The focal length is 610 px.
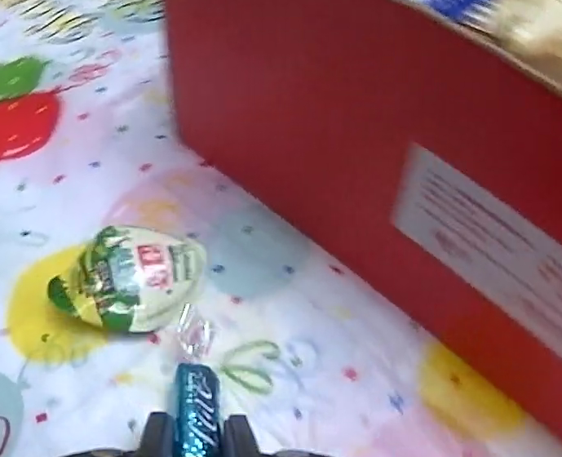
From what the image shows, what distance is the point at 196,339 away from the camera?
19.9 cm

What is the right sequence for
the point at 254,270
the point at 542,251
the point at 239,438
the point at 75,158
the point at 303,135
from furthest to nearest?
the point at 75,158 > the point at 254,270 > the point at 303,135 > the point at 542,251 > the point at 239,438

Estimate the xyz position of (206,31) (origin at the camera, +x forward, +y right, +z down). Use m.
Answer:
(0.184, -0.022, -0.062)

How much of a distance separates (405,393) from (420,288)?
0.035 meters

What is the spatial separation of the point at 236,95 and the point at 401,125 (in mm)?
66

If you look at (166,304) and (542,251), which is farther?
(166,304)

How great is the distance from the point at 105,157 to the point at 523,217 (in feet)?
0.570

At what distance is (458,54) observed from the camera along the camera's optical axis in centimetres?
12.2

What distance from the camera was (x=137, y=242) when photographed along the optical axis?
8.18 inches

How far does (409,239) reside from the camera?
0.586 ft

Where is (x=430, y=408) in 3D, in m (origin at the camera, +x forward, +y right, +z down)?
(0.190, 0.050, 0.058)

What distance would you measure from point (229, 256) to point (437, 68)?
0.381ft

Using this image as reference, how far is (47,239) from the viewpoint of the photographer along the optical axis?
0.221m

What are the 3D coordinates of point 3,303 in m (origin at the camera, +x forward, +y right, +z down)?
(0.203, -0.100, 0.026)

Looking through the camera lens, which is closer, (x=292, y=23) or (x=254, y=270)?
(x=292, y=23)

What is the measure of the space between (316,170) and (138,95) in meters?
0.121

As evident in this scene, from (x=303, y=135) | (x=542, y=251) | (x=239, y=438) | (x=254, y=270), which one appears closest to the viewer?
(x=239, y=438)

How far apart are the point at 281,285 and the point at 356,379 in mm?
44

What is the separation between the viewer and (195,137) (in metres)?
0.234

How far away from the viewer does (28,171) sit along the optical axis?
24.2 centimetres

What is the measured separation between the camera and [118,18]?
0.312 meters

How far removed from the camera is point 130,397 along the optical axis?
186 millimetres

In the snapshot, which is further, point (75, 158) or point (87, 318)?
point (75, 158)
